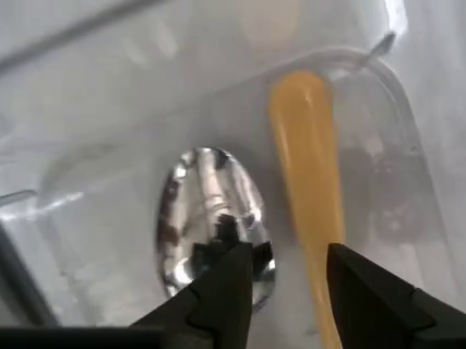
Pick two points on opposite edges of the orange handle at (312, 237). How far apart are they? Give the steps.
Physical size ≈ 10.3 cm
Opposite edges: (296, 71), (324, 346)
Size in pixels = √((324 − 296)² + (346 − 71)²) = 276 px
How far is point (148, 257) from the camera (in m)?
0.14
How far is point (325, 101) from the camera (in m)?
0.11
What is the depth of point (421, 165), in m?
0.13
